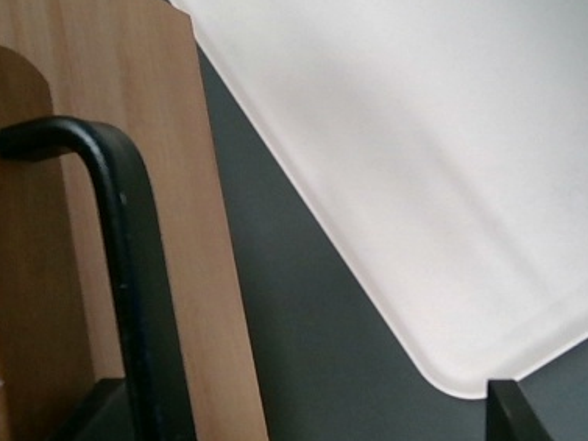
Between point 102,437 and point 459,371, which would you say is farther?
point 459,371

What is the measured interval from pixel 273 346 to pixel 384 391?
0.263 ft

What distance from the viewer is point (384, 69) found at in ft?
1.23

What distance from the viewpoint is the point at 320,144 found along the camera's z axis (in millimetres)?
393

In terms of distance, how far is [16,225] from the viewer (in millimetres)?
149

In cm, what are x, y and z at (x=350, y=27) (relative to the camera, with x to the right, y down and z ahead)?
(3.7, -12.6, 38.1)

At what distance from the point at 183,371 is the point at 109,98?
10.7 cm

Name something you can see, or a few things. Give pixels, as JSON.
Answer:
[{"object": "black wire handle", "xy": [139, 307]}]

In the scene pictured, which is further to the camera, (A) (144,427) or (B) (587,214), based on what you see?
(B) (587,214)

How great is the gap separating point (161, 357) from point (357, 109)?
0.28 m

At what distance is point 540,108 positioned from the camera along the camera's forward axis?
338 millimetres

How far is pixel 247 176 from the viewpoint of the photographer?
16.34 inches

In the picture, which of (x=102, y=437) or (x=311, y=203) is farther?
(x=311, y=203)

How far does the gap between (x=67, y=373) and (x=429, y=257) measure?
25.8 cm

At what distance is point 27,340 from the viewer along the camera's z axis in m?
0.14

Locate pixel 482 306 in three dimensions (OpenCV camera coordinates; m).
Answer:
(0.114, 0.051, 0.357)

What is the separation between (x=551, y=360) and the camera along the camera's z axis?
0.34 m

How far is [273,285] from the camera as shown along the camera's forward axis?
411mm
